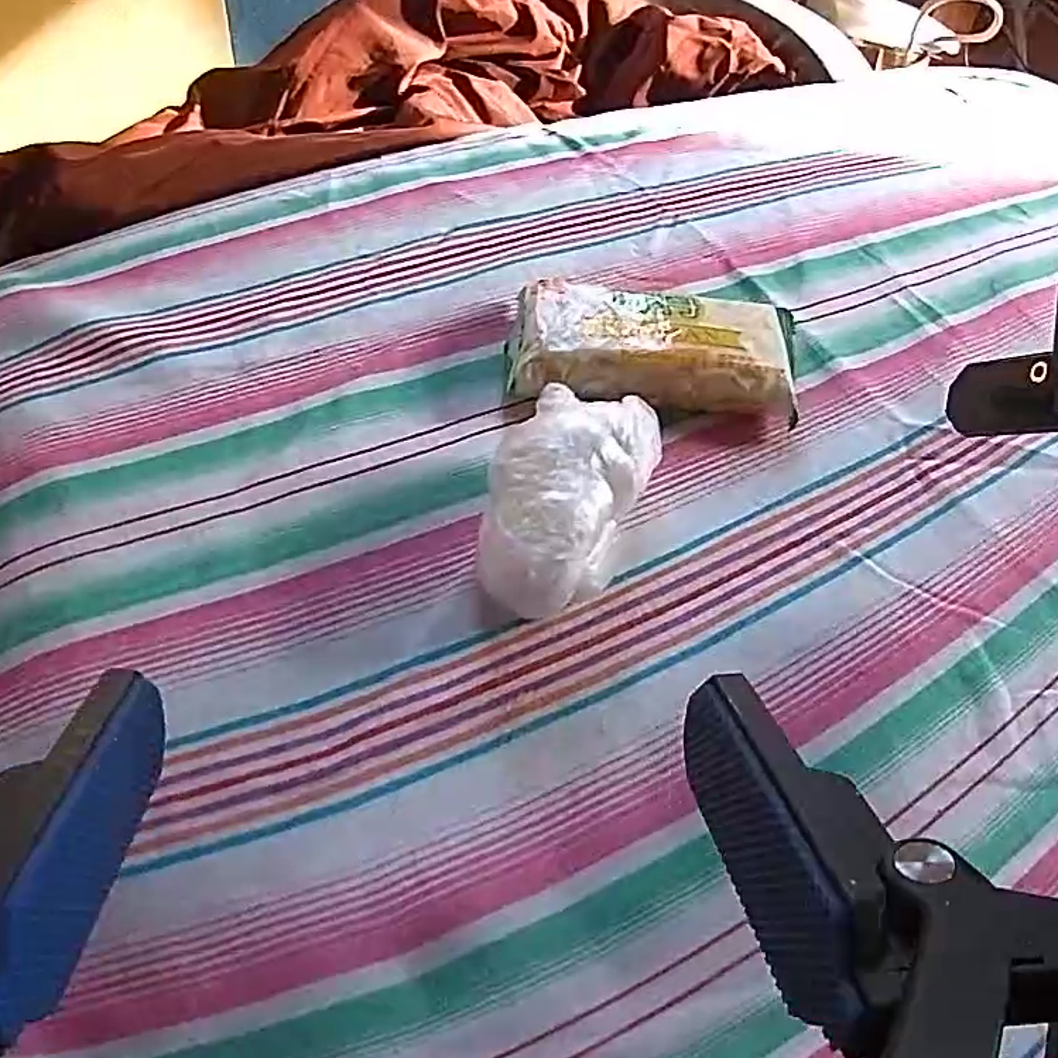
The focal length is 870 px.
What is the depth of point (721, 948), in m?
0.168
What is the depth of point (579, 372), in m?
0.287
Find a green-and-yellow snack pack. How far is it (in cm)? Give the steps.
Pixel: (646, 349)
Opposite edges: (509, 338), (792, 364)
Apparent size = √((792 − 509)² + (364 − 338)²) = 284 px
True size ≈ 10.1 cm
Distance = focal length × true size / apparent size = 870 × 10.1 / 284 = 30.9 cm
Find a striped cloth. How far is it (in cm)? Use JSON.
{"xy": [287, 592], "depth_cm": 24.3}
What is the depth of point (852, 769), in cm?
19.9
